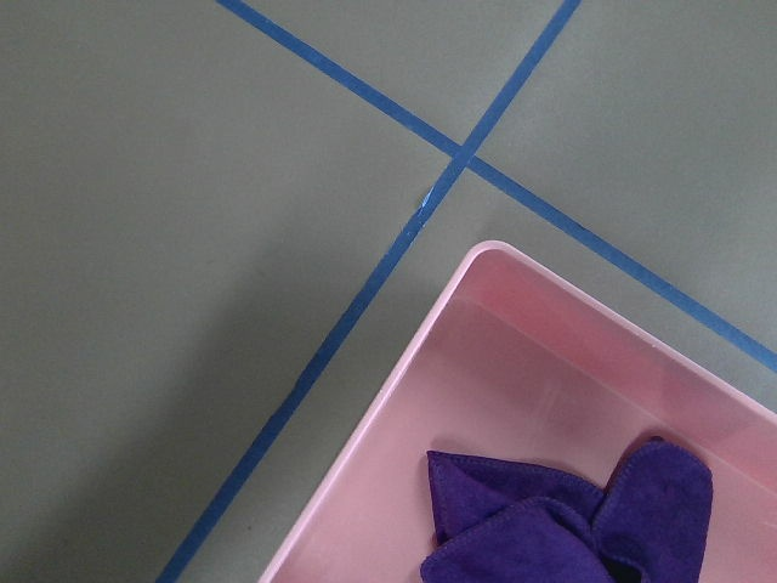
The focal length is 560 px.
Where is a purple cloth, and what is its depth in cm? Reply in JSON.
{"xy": [514, 521], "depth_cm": 31.3}
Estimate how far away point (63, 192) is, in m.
0.360
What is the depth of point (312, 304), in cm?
35.8
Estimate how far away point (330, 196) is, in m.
0.368
